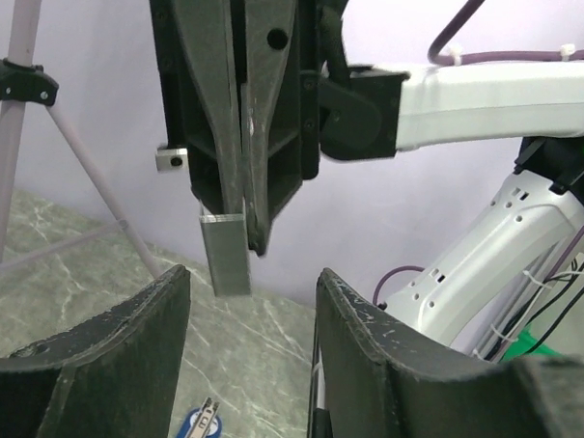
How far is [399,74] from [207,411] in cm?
34.2

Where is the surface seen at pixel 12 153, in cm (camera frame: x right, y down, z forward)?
(-26.7, -6.2, 38.1)

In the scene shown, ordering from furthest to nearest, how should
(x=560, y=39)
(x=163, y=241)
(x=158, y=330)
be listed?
(x=163, y=241)
(x=560, y=39)
(x=158, y=330)

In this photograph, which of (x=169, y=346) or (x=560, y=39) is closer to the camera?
(x=169, y=346)

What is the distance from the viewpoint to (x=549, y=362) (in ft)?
0.12

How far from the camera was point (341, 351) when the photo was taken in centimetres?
9.8

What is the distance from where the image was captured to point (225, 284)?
0.433 ft

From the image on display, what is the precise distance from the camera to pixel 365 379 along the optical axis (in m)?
0.07

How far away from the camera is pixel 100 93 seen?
65.7cm

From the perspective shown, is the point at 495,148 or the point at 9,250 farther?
the point at 495,148

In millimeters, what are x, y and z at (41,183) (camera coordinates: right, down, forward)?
(-445, -63, 715)

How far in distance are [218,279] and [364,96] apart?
0.600 feet

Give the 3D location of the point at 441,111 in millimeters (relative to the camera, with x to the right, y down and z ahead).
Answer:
(105, -76, 300)

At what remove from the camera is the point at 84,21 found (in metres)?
0.63

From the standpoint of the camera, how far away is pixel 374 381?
0.226ft

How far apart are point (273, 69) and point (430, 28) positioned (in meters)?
0.52

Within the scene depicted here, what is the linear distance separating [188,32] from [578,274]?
705 mm

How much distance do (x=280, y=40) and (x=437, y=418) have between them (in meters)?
0.14

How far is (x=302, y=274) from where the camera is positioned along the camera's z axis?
0.73 metres

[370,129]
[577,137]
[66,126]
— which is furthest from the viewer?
[66,126]

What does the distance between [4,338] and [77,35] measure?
47.0cm

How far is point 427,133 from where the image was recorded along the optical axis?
0.30 meters

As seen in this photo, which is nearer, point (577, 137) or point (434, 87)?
point (434, 87)
